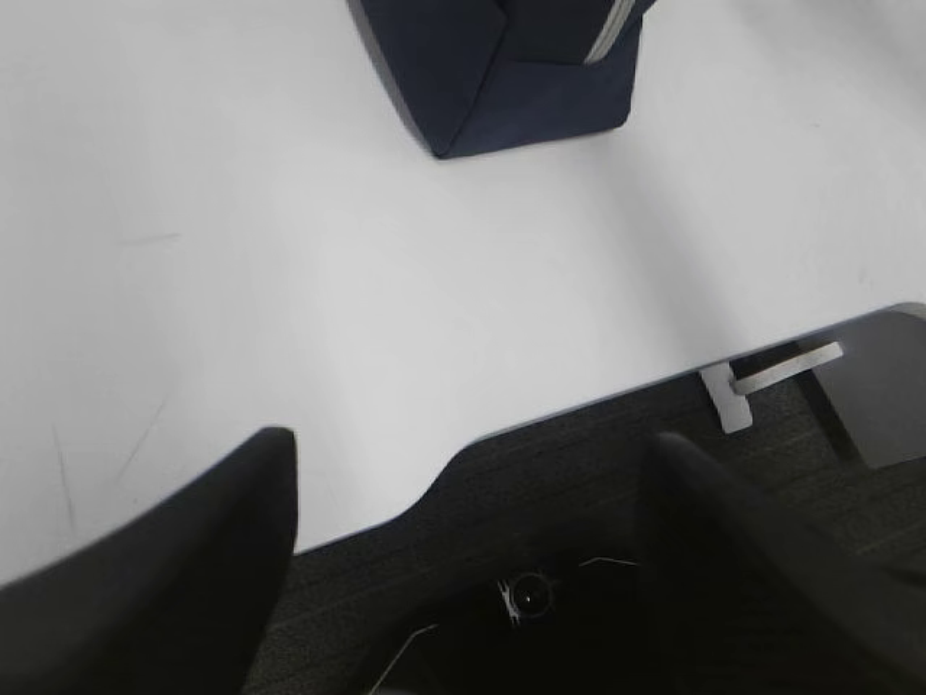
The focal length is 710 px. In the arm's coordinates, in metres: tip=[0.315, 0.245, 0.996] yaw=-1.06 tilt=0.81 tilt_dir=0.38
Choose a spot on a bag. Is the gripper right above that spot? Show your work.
Bag: at (507, 74)
Going straight down, the gripper lands at: (366, 640)
Gap right in the picture ~ 0.040 m
Gap up in the picture ~ 0.252 m
Picture right, in the arm's axes = (cos(yaw), sin(yaw)) = (cos(-1.06), sin(-1.06)) = (0.489, -0.872)
Picture up, in the arm's axes = (-sin(yaw), cos(yaw)) = (0.872, 0.489)
Move = gap right * picture right + gap up * picture up = 0.040 * (0.489, -0.872) + 0.252 * (0.872, 0.489) = (0.239, 0.088) m
New position = tip + move = (0.315, 0.245) + (0.239, 0.088) = (0.554, 0.333) m
Length of the move = sqrt(0.239**2 + 0.088**2) = 0.255 m
Lined up (within 0.02 m)? 0.255 >= 0.02, so no
